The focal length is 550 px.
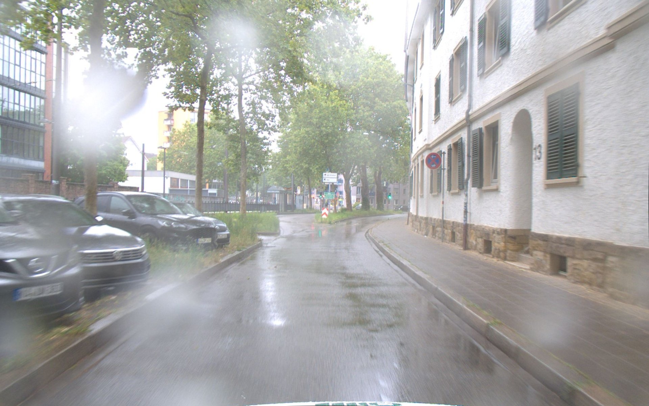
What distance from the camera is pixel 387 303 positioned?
7856 mm

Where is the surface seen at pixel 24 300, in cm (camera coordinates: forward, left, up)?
(515, 288, -91)

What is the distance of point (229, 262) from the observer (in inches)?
512

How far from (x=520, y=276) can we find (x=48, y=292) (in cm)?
763

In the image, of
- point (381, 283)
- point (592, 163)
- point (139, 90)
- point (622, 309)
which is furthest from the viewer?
point (139, 90)

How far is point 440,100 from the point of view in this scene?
21473 millimetres

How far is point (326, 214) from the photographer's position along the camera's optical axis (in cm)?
4690

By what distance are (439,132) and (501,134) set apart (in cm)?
861

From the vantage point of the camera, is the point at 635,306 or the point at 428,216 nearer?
the point at 635,306

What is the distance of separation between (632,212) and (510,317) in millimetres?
2571

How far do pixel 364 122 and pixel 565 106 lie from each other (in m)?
48.2

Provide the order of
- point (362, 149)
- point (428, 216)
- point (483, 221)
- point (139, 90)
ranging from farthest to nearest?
point (362, 149), point (428, 216), point (139, 90), point (483, 221)

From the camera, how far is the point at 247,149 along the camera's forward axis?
1228 inches

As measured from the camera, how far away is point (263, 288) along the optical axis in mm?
8911

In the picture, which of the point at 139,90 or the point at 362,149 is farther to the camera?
the point at 362,149

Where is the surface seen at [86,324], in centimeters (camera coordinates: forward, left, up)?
(540, 240, -117)

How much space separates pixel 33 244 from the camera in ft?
17.3

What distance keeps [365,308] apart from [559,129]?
524 cm

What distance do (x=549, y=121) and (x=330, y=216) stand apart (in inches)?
1450

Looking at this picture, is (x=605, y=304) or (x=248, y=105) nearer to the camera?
(x=605, y=304)

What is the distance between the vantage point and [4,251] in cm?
510

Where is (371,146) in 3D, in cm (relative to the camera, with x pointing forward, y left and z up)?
(6141, -471, 570)

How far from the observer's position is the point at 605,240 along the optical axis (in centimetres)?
837
